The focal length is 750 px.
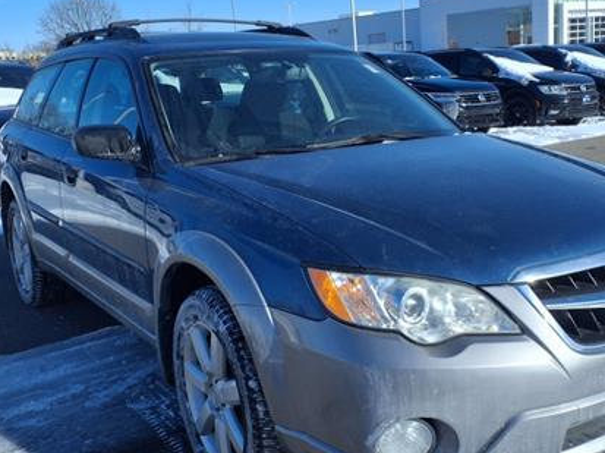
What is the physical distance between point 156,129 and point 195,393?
115cm

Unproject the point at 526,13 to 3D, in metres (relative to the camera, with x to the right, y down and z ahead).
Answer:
(18.38, -17.43, 60.05)

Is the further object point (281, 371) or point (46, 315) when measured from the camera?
point (46, 315)

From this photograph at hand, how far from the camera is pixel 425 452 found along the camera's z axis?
224cm

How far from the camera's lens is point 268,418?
8.22 ft

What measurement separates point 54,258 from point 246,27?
1995 mm

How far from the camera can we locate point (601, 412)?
7.31 ft

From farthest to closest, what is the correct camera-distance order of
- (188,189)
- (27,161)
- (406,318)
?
(27,161) → (188,189) → (406,318)

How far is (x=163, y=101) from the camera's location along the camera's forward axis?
3.43 m

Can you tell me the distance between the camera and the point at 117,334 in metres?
4.61

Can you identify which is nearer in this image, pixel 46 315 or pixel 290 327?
pixel 290 327

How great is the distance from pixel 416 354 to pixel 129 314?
6.11ft

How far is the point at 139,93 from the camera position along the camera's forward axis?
348 centimetres

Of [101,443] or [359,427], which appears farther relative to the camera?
[101,443]

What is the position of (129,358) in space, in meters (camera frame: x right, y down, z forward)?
(-0.95, 0.72, 4.24)

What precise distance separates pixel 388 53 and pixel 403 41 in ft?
192

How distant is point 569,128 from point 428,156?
11925mm

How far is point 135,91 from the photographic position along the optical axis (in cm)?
351

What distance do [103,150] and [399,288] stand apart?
64.0 inches

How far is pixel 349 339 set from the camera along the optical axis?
7.18 feet

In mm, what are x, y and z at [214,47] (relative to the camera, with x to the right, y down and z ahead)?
(-443, -903, 3793)

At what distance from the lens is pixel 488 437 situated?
2185 mm

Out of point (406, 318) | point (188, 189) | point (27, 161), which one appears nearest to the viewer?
point (406, 318)
